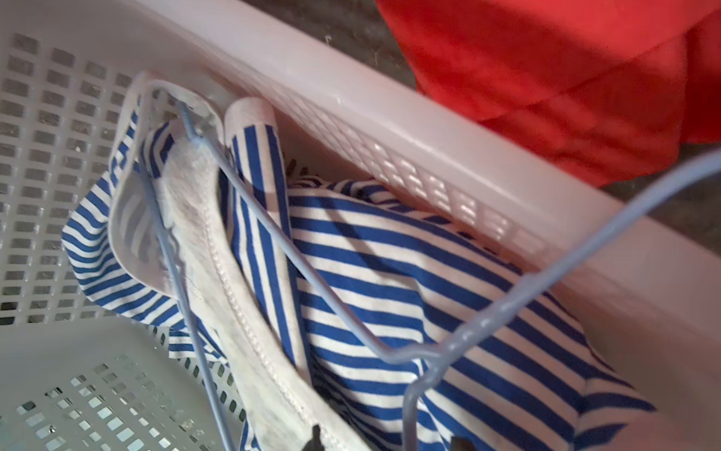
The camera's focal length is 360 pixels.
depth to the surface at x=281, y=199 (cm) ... 15.3
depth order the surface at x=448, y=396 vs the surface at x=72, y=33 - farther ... surface at x=72, y=33
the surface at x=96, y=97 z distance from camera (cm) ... 22.1
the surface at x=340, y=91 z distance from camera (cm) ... 10.4
